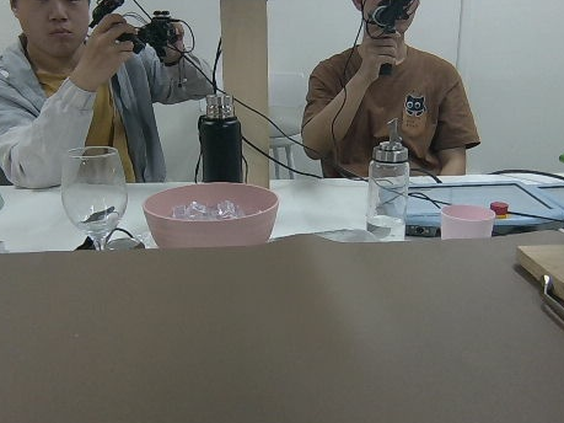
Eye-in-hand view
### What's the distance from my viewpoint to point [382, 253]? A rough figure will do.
About 607 millimetres

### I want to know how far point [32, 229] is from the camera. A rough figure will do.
About 1012 millimetres

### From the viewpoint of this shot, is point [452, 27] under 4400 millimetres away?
Yes

